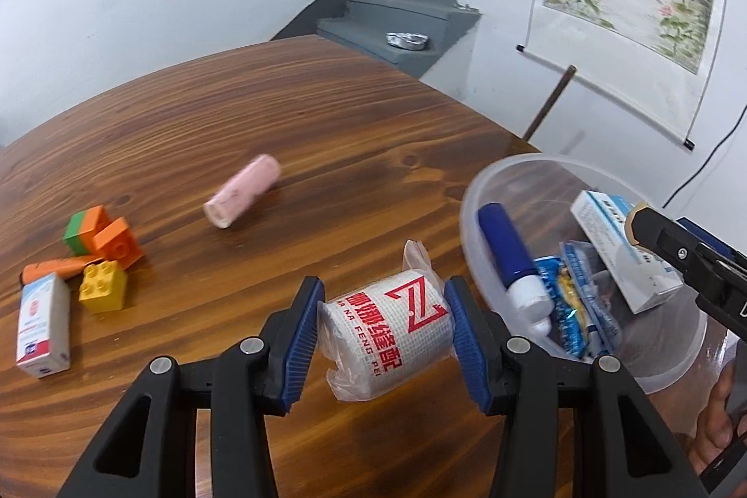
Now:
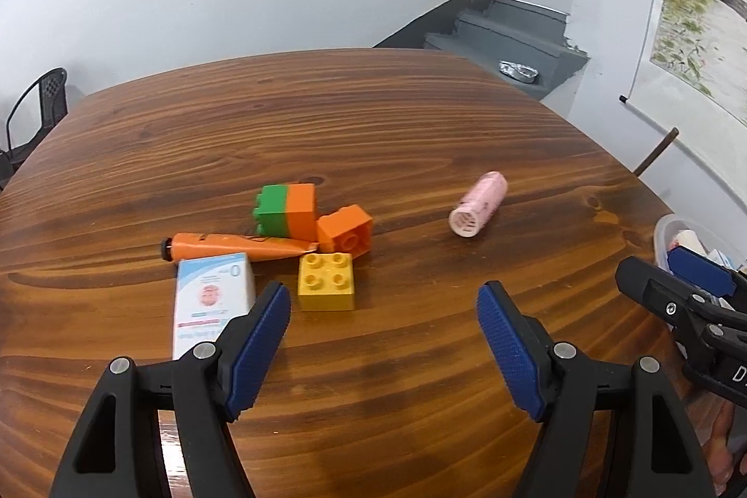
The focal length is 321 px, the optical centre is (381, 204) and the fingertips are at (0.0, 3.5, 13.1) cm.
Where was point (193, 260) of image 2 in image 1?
[30, 284]
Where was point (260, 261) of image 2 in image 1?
[70, 277]
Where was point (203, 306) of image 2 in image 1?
[30, 316]
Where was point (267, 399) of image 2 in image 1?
[69, 385]
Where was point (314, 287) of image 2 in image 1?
[87, 292]
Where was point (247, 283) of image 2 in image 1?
[54, 295]
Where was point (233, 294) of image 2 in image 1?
[44, 304]
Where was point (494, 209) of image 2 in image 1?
[255, 193]
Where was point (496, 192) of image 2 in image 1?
[257, 175]
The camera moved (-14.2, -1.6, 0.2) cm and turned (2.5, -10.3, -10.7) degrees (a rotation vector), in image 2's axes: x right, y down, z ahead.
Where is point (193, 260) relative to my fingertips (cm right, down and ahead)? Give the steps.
In image 1: (30, 284)
Lens distortion: too large to triangulate
Depth ≈ 17.1 cm
Right of the camera ≈ -11.6 cm
Down from the camera ≈ 3.4 cm
Offset = (right, down, depth) - fingertips = (-11.6, 3.4, 17.1) - (0.0, 3.5, 13.1) = (-11.6, -0.1, 4.0) cm
Would the fingertips close on that exact spot? no
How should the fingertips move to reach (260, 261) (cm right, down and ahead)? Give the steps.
In image 1: (70, 277)
Lens distortion: too large to triangulate
Depth ≈ 19.3 cm
Right of the camera ≈ -7.7 cm
Down from the camera ≈ 3.7 cm
Offset = (right, down, depth) - fingertips = (-7.7, 3.7, 19.3) - (0.0, 3.5, 13.1) = (-7.7, 0.2, 6.2) cm
Would the fingertips close on that exact spot? no
